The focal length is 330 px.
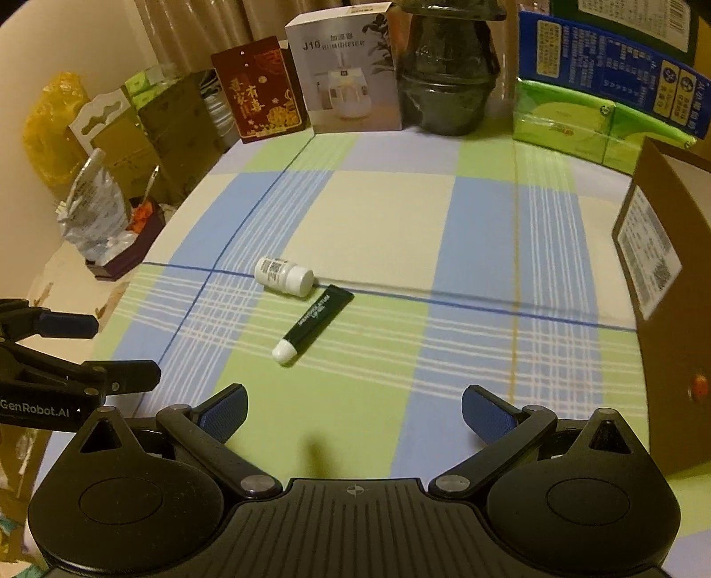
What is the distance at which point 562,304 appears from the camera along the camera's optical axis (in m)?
0.23

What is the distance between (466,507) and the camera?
4.9 centimetres

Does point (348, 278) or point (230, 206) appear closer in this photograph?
point (348, 278)

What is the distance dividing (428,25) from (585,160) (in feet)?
0.86

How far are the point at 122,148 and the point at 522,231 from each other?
114.1cm

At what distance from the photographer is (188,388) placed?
245 millimetres

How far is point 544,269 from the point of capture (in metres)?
0.25

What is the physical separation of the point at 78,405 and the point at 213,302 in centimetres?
19.6

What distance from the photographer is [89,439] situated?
2.31 inches

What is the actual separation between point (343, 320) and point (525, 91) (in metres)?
0.35

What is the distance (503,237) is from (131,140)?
108.7 cm

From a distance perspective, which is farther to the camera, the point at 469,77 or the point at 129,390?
the point at 469,77

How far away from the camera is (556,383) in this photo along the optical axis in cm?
19.8

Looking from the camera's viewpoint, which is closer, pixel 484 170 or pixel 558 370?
pixel 558 370

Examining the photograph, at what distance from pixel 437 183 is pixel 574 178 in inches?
6.99

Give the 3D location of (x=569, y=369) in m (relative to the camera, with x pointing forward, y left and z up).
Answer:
(0.201, -0.156, -0.044)

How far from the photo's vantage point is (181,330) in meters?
0.28

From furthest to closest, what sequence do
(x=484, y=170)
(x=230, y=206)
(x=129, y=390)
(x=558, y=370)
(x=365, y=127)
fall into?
(x=365, y=127)
(x=230, y=206)
(x=484, y=170)
(x=558, y=370)
(x=129, y=390)

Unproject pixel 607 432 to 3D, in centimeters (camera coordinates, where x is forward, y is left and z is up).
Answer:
(6.7, -7.0, -3.4)

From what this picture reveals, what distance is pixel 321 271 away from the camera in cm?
29.1

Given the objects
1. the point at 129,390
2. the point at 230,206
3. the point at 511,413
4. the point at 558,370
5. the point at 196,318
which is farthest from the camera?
the point at 230,206

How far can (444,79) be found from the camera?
31.4 cm

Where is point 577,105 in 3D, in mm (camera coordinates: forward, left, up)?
(277, -270, 244)
